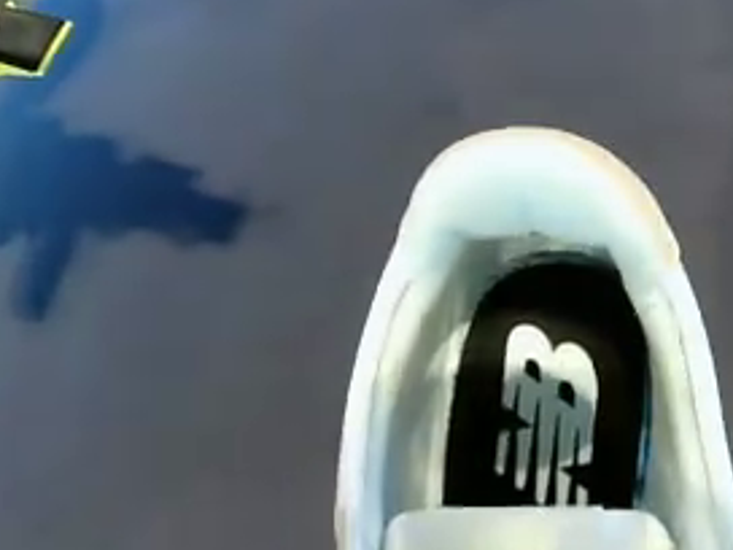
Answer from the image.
In camera coordinates, the spot at (x=308, y=529) has a depth of 206 mm.
By my estimate, the dark insole at (x=551, y=400) is 152 mm from the camera.
The distance from the camera to the spot at (x=545, y=419) is 152 mm.
